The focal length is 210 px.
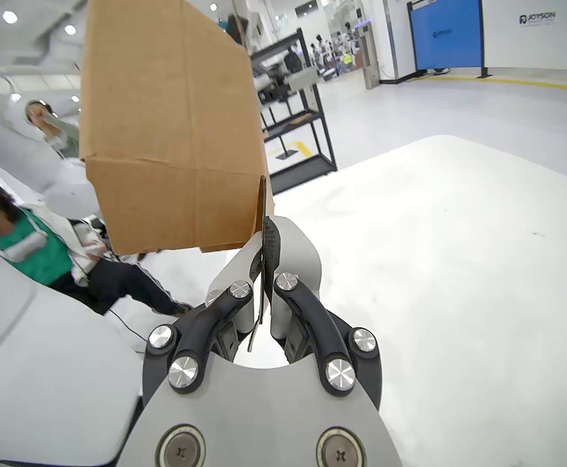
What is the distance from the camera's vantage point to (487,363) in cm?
18.0

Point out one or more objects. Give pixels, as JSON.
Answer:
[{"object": "black metal shelving rack", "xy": [304, 168]}]

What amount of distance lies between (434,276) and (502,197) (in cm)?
19.0

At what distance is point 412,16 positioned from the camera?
108.97 inches

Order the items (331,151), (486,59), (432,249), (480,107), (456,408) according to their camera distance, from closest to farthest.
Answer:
(456,408), (432,249), (331,151), (480,107), (486,59)

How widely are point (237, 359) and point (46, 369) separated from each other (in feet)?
0.687

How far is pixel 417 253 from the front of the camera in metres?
0.302

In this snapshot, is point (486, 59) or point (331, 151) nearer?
point (331, 151)

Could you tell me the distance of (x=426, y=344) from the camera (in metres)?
0.215

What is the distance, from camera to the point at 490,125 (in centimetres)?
162.4

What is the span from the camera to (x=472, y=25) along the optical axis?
7.310 feet

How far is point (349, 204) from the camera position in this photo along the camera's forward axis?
45.7 centimetres

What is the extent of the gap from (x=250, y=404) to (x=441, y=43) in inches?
174.30

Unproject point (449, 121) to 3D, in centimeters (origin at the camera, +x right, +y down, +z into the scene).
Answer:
(170.3, -103.8, 192.6)

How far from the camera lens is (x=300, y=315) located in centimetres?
7.5

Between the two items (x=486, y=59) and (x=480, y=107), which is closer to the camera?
(x=480, y=107)

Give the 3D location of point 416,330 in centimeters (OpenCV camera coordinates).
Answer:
(16.0, 11.2, 22.9)

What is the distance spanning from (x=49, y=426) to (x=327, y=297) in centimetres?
34.1
